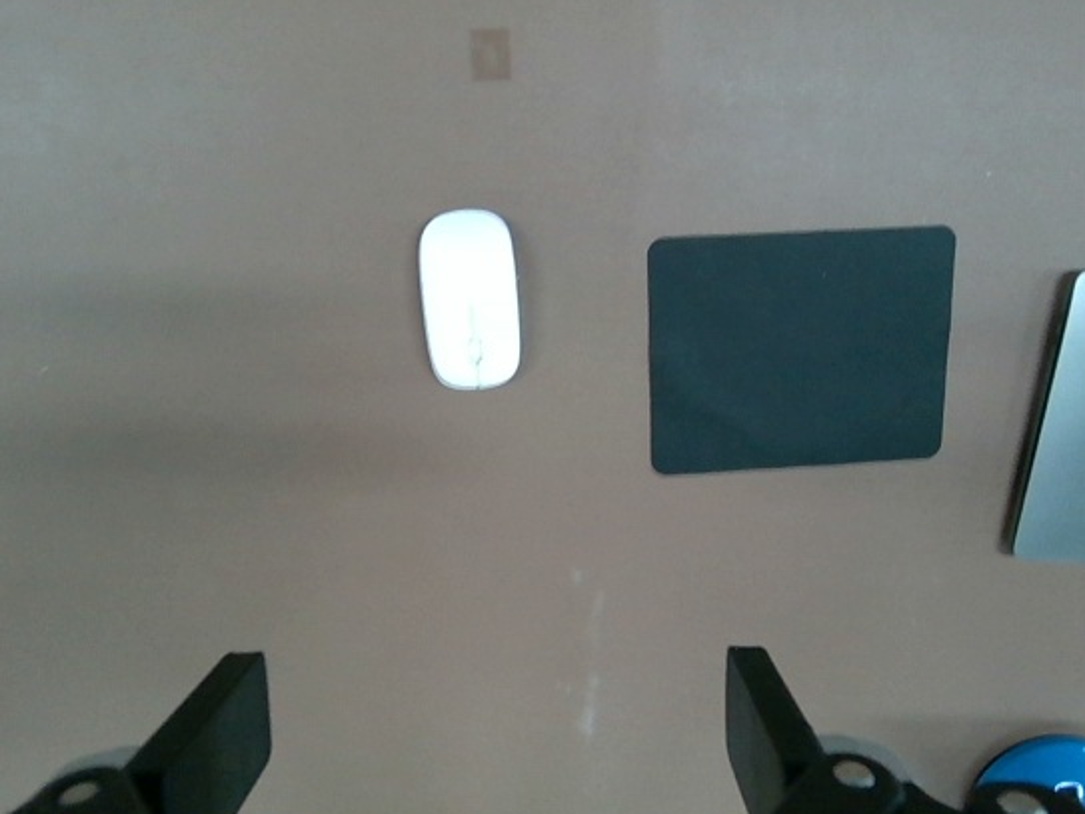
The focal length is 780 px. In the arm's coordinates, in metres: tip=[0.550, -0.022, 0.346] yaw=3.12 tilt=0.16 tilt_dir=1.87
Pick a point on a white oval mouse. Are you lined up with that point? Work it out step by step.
White oval mouse: at (466, 243)
Spot straight below the gripper: (505, 340)
Offset right in the image ≈ -0.022 m
Offset up in the image ≈ 0.062 m
Image right, in the arm's axes = (cos(yaw), sin(yaw)) = (cos(3.12), sin(3.12)) = (-1.000, 0.022)
Image up, in the arm's axes = (-sin(yaw), cos(yaw)) = (-0.022, -1.000)
Move = offset right × image right + offset up × image up = -0.022 × (-1.000, 0.022) + 0.062 × (-0.022, -1.000) = (0.021, -0.062) m
Target = tip + move = (0.550, -0.022) + (0.021, -0.062) = (0.571, -0.084) m
Length of the move = √(0.021² + (-0.062)²) = 0.065 m
Lined up (within 0.02 m)? 0.065 ≥ 0.02, so no
